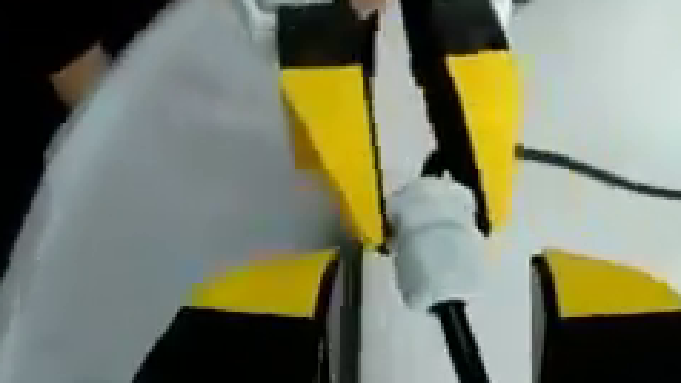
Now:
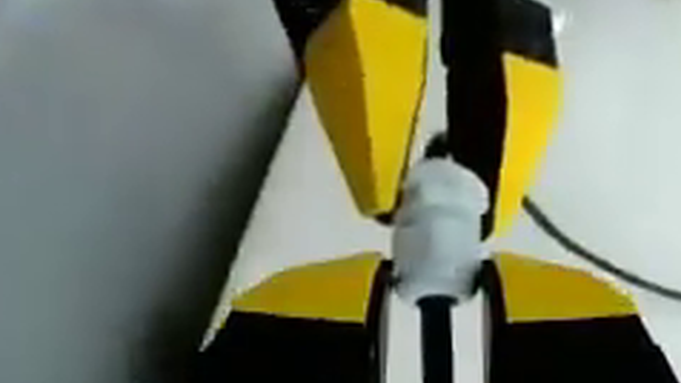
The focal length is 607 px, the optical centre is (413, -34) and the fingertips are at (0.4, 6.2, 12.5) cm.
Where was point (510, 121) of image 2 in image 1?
[470, 120]
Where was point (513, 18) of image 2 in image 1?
[448, 20]
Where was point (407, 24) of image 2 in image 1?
[336, 76]
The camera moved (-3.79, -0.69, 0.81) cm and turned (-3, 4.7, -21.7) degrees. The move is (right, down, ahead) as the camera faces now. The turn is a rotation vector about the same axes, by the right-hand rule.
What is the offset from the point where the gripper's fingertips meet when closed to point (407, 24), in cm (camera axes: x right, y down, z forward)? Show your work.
Same point in image 1: (336, 76)
Lens distortion: small
Without the rotation = (336, 76) rotated by (3, -4.7, 21.7) degrees = (257, 0)
Disparity in x = 257 − 407 = -150 px
Pixels from centre = 257 − 413 = -156 px
Depth = (focal length × move right − pixels from centre × move ahead) ÷ disparity = (607 × (-3.79) − (-156) × 0.81) ÷ (-150) = (-2300.53 − (-126.36)) ÷ (-150) = -2174.17 ÷ (-150) = 14.5 cm
Right of the camera = (x − centre x) × depth ÷ focal length = (407 − 413) × 14.5 ÷ 607 = -0.1 cm
Down from the camera = (y − centre y) × depth ÷ focal length = (24 − (-34)) × 14.5 ÷ 607 = 1.4 cm
From the fingertips = (right, down, depth) − fingertips = (-0.1, 1.4, 14.5) − (0.4, 6.2, 12.5) = (-0.5, -4.8, 2.0) cm
If I closed now, would that point be between the fingertips? no
